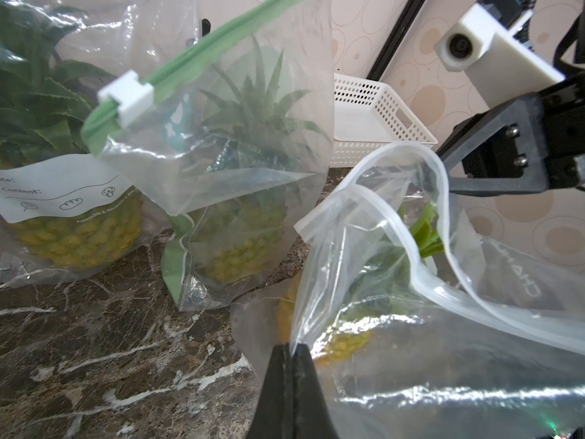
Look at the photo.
[request] Which of the point at (119,352) and the point at (162,156) is the camera farther from?
[reply] The point at (119,352)
[request] Of the point at (403,115) and the point at (110,341), which one is farther from the camera?
[reply] The point at (403,115)
[request] please estimate depth for the point at (364,127)
Use millimeters. No need to be exact.
[reply] 709 millimeters
[request] From this vantage point, how far off is the point at (384,118), in millimeters? No need to be exact.
[reply] 748 millimeters
[request] From the point at (119,352), how far is the point at (209,241), in millimeters? No need to be exact.
[reply] 153 millimeters
[request] How far is the point at (209,241) from me, looking through this camera, in millimeters? No need to be exact.
[reply] 232 millimeters
